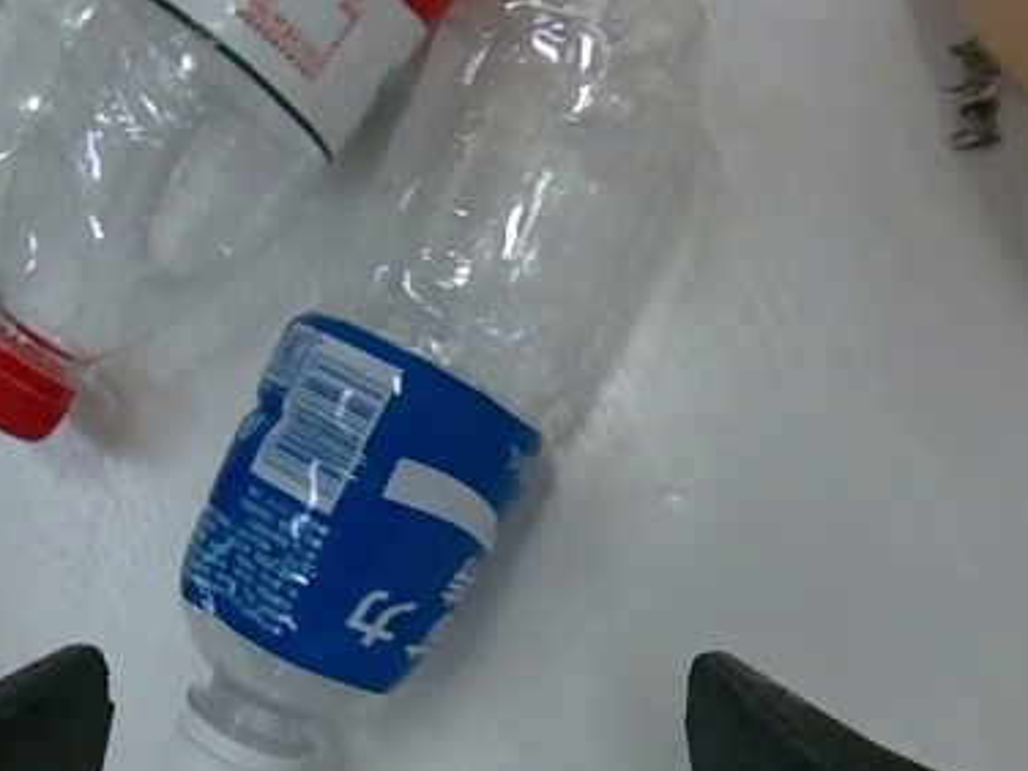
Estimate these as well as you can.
Ranking the red cap at 6,381 and the blue label at 370,482 by depth, the farther comes out as the red cap.
Width-wise, the blue label at 370,482 comes in at 58 mm.
